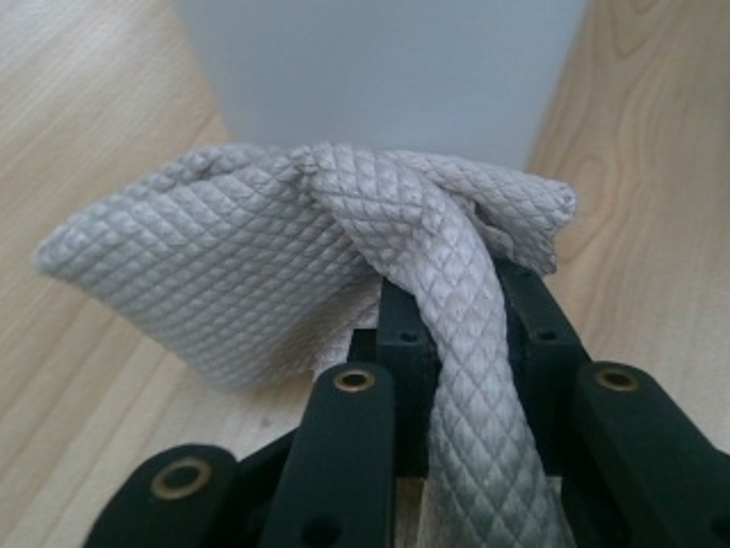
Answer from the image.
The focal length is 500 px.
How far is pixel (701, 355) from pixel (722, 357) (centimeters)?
about 0.6 centimeters
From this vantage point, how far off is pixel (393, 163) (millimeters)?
about 88 millimeters
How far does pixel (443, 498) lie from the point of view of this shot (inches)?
about 2.8 inches
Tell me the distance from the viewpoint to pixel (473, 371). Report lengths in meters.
about 0.075 meters
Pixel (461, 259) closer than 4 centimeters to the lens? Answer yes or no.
no
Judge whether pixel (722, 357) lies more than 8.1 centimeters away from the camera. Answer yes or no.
yes
